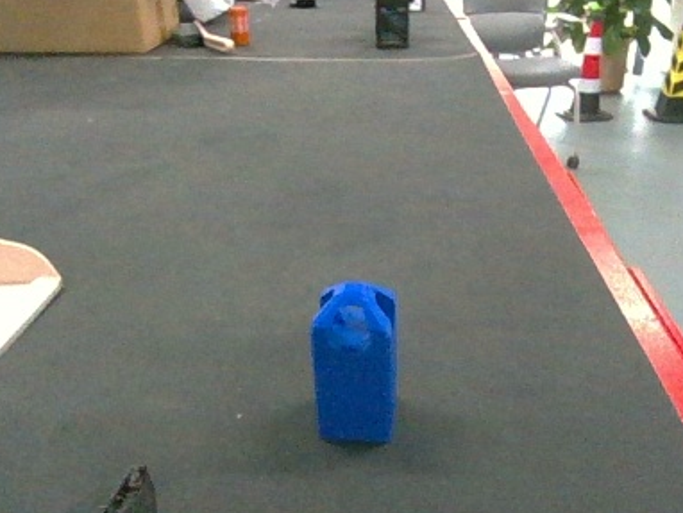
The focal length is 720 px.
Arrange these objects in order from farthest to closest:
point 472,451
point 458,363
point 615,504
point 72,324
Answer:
point 72,324 > point 458,363 > point 472,451 > point 615,504

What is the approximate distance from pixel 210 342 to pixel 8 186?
466 millimetres

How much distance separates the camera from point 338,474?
0.402m

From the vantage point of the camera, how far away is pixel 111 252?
694mm

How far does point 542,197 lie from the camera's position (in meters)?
0.809

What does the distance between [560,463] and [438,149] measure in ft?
2.070

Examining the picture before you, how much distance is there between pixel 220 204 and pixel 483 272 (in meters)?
0.321

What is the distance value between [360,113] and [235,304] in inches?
24.61

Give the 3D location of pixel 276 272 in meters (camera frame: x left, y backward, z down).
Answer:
(0.060, -0.648, 0.015)

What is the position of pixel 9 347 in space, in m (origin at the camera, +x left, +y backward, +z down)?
(0.253, -0.542, 0.070)

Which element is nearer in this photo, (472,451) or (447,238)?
(472,451)

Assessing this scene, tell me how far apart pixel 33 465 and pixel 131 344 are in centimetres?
13.8

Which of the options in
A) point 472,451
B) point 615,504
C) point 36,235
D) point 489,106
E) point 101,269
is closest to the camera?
point 615,504

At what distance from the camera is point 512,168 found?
0.902 m

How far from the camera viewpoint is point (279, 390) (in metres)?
0.478

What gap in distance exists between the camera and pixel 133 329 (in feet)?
1.845

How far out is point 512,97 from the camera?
1.241 m

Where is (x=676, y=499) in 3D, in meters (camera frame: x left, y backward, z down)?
(-0.188, -0.375, 0.136)

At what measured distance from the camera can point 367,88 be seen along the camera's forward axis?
130.2 centimetres

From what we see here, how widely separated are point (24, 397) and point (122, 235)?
0.280 metres

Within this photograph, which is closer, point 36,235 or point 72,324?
point 72,324

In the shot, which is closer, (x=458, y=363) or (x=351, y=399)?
(x=351, y=399)

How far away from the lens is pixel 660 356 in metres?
0.505
